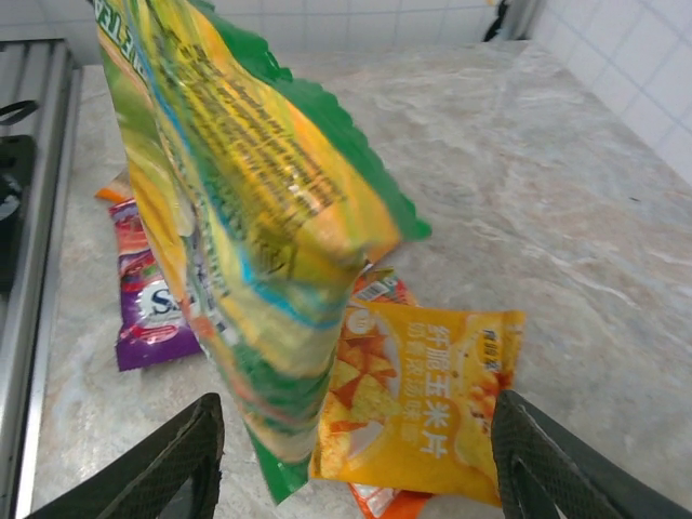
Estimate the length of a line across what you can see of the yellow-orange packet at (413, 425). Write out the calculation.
True size ≈ 12.4 cm
Edge pixels: (404, 490), (432, 308)
Apparent size = √((432 − 404)² + (490 − 308)²) = 184 px
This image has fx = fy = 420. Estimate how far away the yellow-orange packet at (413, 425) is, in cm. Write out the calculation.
Depth = focal length × true size / apparent size = 420 × 12.4 / 184 = 28.3 cm
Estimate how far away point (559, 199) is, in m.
0.482
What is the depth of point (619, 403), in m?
0.340
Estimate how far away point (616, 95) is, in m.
0.620
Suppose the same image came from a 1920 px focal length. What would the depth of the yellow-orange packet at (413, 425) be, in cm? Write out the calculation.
Depth = focal length × true size / apparent size = 1920 × 12.4 / 184 = 129.4 cm
